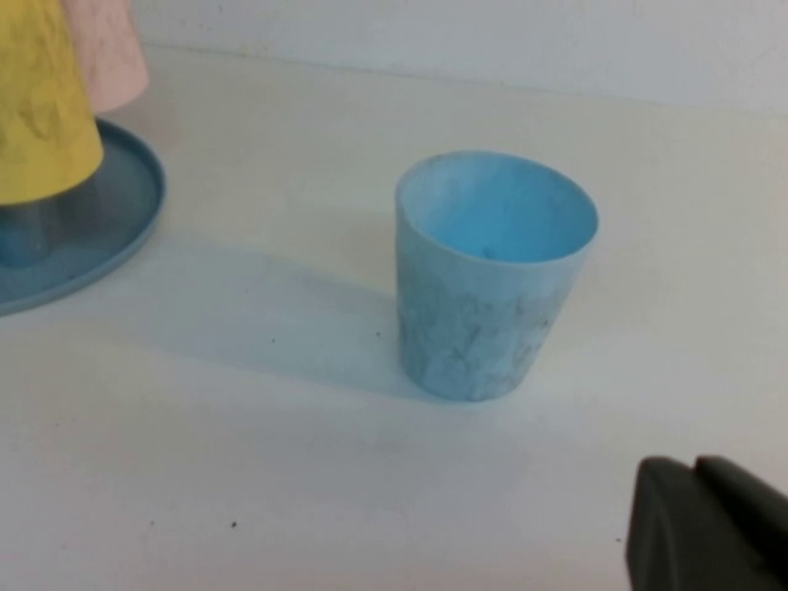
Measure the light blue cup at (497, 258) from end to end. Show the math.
Actual span: about 10.5 cm
Edge pixels: (497, 154), (497, 395)
Span in the image = 395 - 154 = 241 px
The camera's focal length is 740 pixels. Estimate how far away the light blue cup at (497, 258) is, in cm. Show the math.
Distance = focal length * actual span / span in the image = 740 * 10.5 / 241 = 32.2 cm
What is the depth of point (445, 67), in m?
0.581
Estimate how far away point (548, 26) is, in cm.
56.1
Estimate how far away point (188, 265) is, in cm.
38.2
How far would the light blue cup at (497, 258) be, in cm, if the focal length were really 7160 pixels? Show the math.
Distance = focal length * actual span / span in the image = 7160 * 10.5 / 241 = 312.0 cm
